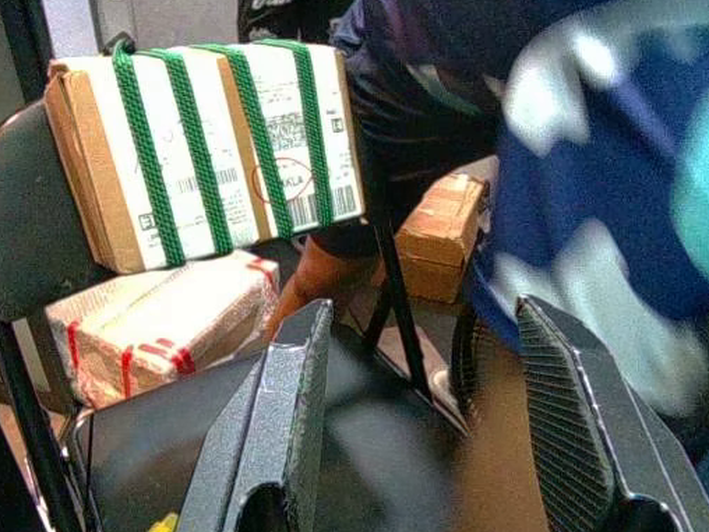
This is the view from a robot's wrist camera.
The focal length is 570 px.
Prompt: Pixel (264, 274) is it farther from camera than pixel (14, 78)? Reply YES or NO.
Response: YES.

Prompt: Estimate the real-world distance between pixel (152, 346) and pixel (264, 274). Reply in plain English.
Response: 273 mm

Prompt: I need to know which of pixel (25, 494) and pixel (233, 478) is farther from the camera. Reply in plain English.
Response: Pixel (25, 494) is deeper.

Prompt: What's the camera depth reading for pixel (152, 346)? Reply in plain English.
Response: The depth is 911 mm.

